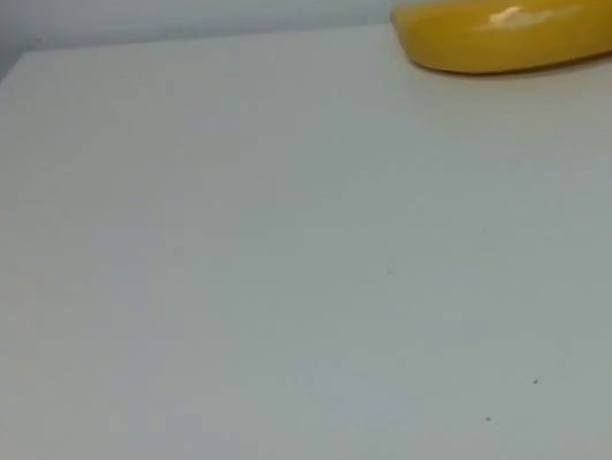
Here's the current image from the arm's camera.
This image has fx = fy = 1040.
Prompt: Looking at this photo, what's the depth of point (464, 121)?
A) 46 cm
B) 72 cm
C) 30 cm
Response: A) 46 cm

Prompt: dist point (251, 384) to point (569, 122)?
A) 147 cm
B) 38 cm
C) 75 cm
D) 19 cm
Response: D) 19 cm

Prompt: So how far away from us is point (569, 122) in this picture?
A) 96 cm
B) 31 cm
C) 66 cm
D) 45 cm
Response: D) 45 cm

